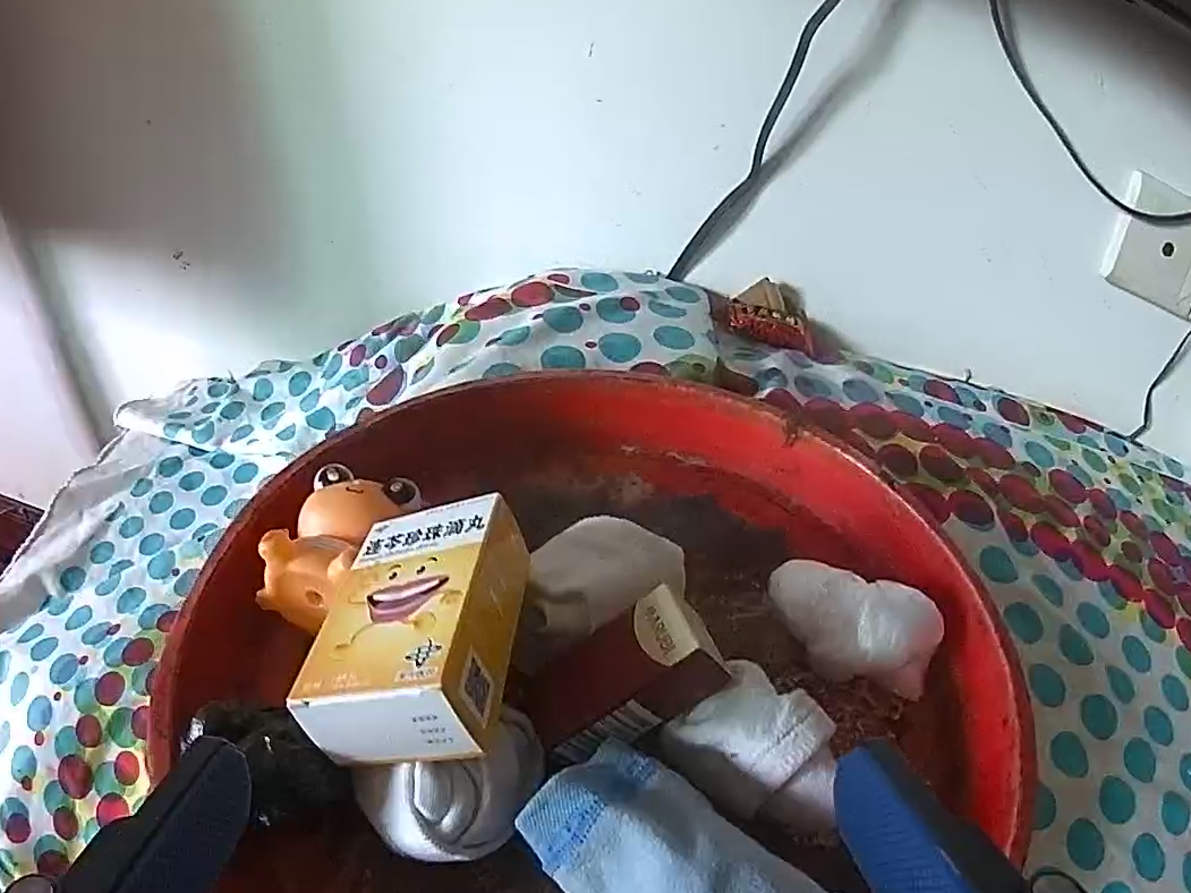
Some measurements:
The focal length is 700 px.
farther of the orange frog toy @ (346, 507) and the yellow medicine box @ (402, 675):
the orange frog toy
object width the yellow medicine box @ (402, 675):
2.2 inches
